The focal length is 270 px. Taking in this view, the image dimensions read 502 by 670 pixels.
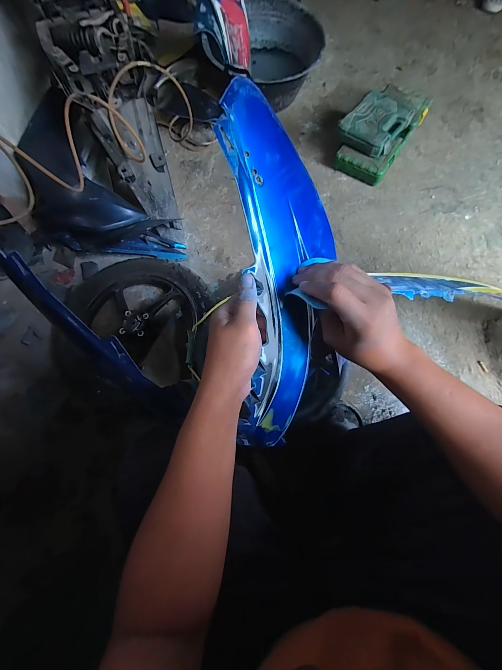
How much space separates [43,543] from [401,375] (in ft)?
3.77

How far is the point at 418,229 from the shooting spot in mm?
983

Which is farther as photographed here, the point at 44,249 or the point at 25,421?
the point at 44,249

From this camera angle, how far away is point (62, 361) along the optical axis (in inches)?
33.03

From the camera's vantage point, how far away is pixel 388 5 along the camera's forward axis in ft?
4.74

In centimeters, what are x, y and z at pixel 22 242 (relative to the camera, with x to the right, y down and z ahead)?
(-76.9, -30.9, 91.6)

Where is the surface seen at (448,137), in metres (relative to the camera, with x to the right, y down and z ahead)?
(0.818, -0.818, 1.129)

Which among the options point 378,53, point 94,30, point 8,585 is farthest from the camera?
point 378,53

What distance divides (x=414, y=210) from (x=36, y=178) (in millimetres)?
1255

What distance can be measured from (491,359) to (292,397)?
79.7 centimetres

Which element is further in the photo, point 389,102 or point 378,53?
point 378,53

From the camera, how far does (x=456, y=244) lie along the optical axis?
3.131 ft

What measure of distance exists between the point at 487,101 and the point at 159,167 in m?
1.45

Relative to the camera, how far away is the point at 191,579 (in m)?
0.25

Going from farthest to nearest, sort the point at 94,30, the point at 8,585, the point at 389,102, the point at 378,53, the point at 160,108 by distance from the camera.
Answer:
the point at 378,53 > the point at 160,108 > the point at 389,102 > the point at 8,585 > the point at 94,30

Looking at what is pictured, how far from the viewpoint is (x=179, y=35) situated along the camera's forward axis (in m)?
1.45

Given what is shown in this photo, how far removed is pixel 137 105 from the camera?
754 millimetres

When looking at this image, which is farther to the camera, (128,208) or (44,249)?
(44,249)

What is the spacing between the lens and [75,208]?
34.08 inches

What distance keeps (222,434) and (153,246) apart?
0.85m

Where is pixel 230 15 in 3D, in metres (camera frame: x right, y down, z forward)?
(-0.076, -1.187, 1.015)

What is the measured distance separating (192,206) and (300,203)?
87.8 centimetres

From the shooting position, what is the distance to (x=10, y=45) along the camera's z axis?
0.89m
